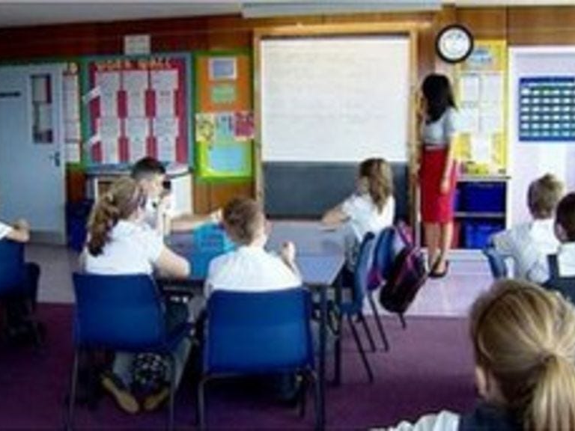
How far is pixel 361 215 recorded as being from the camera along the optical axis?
454cm

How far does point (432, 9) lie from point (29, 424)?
5140mm

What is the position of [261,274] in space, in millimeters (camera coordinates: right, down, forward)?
(-100, 227, 3144)

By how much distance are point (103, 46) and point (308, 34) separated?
2217 mm

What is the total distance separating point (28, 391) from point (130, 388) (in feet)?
2.10

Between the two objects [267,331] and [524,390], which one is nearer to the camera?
[524,390]

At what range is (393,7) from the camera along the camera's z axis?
695 cm

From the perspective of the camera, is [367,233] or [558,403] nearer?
[558,403]

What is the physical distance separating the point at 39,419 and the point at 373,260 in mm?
1787

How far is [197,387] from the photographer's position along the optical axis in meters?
3.71

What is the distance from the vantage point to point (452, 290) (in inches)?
248

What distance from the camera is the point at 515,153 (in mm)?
7767

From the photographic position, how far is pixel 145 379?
144 inches

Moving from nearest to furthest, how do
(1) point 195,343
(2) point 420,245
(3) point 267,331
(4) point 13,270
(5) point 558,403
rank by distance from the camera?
(5) point 558,403 < (3) point 267,331 < (1) point 195,343 < (4) point 13,270 < (2) point 420,245

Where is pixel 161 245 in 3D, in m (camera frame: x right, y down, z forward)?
(-0.53, 0.13, 3.45)

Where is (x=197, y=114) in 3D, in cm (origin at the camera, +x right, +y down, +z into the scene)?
(-91, -102, 825)

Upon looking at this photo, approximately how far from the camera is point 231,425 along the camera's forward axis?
3516 mm

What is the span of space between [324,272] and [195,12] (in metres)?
5.14

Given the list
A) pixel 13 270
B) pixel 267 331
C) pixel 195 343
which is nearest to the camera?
pixel 267 331

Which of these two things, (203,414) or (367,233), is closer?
(203,414)

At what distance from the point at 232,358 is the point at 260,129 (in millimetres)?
5092

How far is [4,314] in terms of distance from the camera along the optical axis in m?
4.91

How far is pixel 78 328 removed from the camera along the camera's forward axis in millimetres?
3306
